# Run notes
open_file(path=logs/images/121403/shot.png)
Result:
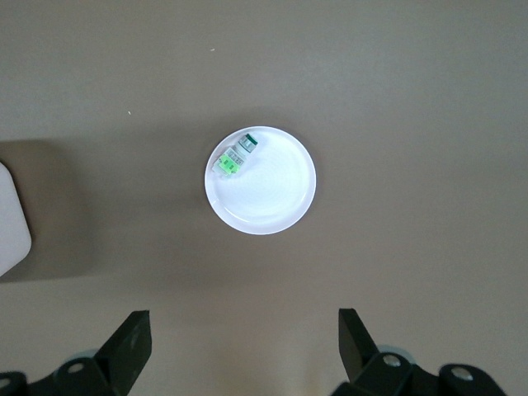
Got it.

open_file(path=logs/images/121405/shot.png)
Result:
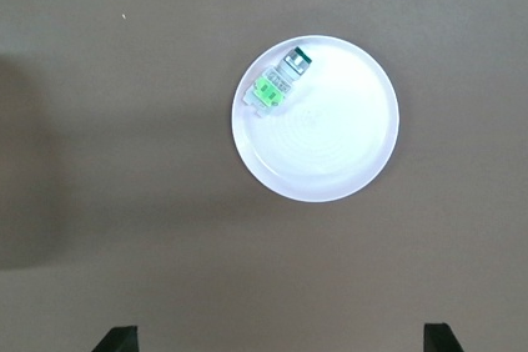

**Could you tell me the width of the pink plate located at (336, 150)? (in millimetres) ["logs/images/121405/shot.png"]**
185 mm

